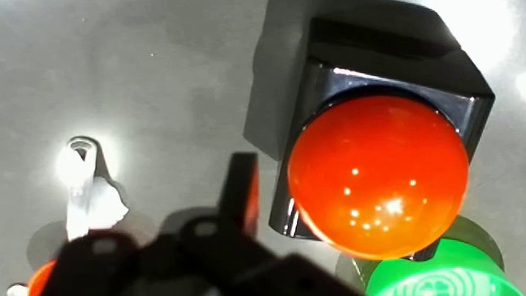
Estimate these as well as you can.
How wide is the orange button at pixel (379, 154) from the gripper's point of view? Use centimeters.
8.5 cm
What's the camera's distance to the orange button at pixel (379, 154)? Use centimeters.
Approximately 25.8 cm.
